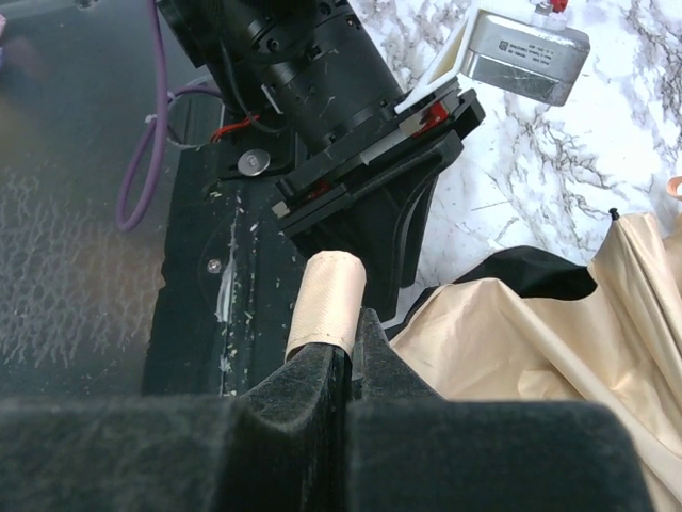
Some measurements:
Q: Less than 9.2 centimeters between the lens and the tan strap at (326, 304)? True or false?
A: false
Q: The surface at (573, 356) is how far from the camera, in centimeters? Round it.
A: Maybe 19 centimeters.
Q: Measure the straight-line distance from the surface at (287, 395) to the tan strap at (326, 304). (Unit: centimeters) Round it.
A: Approximately 4 centimeters.
